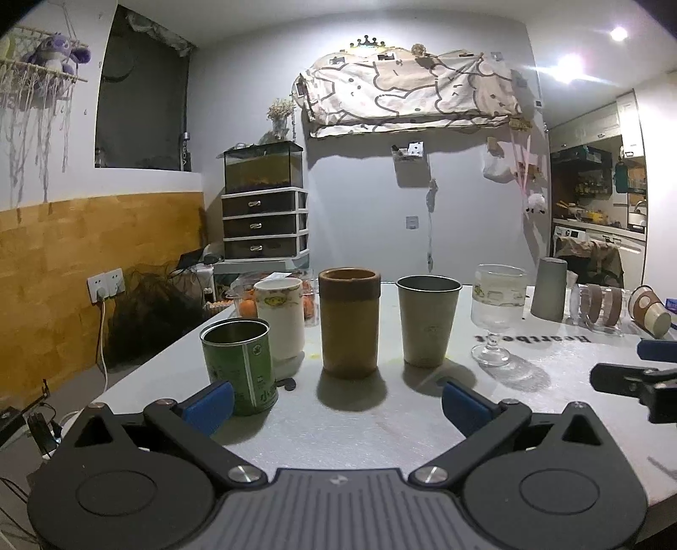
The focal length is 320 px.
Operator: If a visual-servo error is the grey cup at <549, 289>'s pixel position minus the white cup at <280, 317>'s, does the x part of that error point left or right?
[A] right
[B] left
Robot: [A] right
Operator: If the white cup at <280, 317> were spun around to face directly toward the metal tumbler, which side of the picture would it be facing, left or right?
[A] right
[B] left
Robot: [A] right
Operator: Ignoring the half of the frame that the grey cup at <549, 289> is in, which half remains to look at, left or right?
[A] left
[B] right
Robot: [A] left
